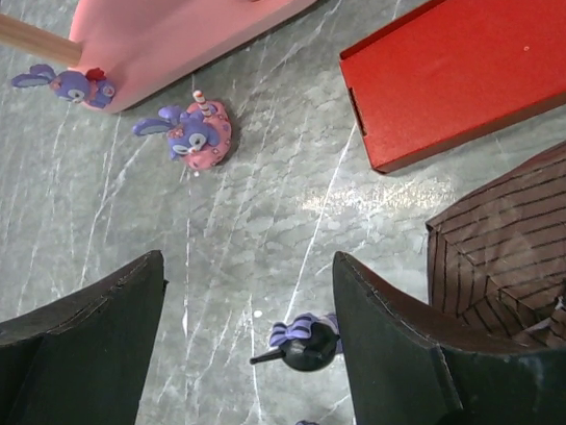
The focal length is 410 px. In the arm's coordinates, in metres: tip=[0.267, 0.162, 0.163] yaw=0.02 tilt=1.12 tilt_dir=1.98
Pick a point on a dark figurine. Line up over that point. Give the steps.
Dark figurine: at (308, 344)
Where the gripper would land: (401, 260)
Gap right in the picture ≈ -0.039 m
Gap up in the picture ≈ -0.050 m
Picture right, in the arm's axes = (cos(yaw), sin(yaw)) = (cos(0.02), sin(0.02)) = (1.000, 0.020)
Picture up, in the arm's axes = (-sin(yaw), cos(yaw)) = (-0.020, 1.000)
Move = gap right × picture right + gap up × picture up = -0.039 × (1.000, 0.020) + (-0.050) × (-0.020, 1.000) = (-0.038, -0.051) m
Goal = tip + move = (0.267, 0.162) + (-0.038, -0.051) = (0.229, 0.111) m
Distance to move = √((-0.038)² + (-0.051)²) = 0.064 m
Lined up to begin with (within 0.02 m)? 0.064 ≥ 0.02, so no
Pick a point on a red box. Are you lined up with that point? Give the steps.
Red box: at (490, 54)
Where the gripper would land: (401, 260)
Gap right in the picture ≈ 0.063 m
Gap up in the picture ≈ 0.111 m
Picture right, in the arm's axes = (cos(yaw), sin(yaw)) = (cos(0.02), sin(0.02)) = (1.000, 0.020)
Picture up, in the arm's axes = (-sin(yaw), cos(yaw)) = (-0.020, 1.000)
Move = gap right × picture right + gap up × picture up = 0.063 × (1.000, 0.020) + 0.111 × (-0.020, 1.000) = (0.061, 0.112) m
Goal = tip + move = (0.267, 0.162) + (0.061, 0.112) = (0.328, 0.274) m
Distance to move = √(0.061² + 0.112²) = 0.128 m
Lined up (within 0.02 m)? 0.128 ≥ 0.02, so no
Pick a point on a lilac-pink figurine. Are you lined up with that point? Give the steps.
Lilac-pink figurine: at (77, 88)
Where the gripper would land: (401, 260)
Gap right in the picture ≈ -0.282 m
Gap up in the picture ≈ 0.166 m
Picture right, in the arm's axes = (cos(yaw), sin(yaw)) = (cos(0.02), sin(0.02)) = (1.000, 0.020)
Picture up, in the arm's axes = (-sin(yaw), cos(yaw)) = (-0.020, 1.000)
Move = gap right × picture right + gap up × picture up = -0.282 × (1.000, 0.020) + 0.166 × (-0.020, 1.000) = (-0.285, 0.160) m
Goal = tip + move = (0.267, 0.162) + (-0.285, 0.160) = (-0.018, 0.322) m
Distance to move = √((-0.285)² + 0.160²) = 0.327 m
Lined up (within 0.02 m)? 0.327 ≥ 0.02, so no
